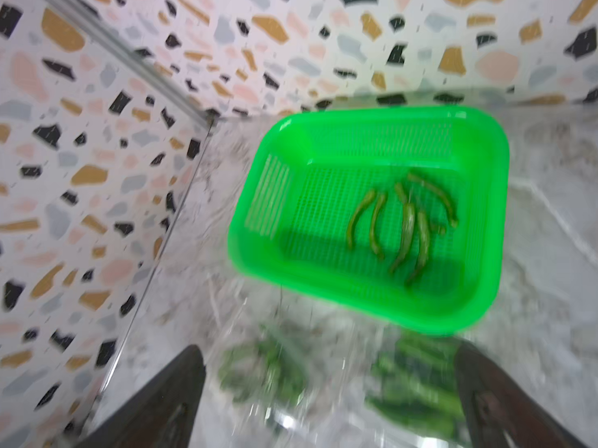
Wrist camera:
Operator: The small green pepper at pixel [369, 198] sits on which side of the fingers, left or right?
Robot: right
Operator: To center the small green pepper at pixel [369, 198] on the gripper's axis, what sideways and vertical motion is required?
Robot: right: 6.2cm, down: 11.0cm
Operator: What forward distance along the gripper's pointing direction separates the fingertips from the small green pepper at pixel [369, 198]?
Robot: ~35.1cm
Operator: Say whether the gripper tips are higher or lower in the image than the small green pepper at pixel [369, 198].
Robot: lower
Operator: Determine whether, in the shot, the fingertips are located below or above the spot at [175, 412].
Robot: above
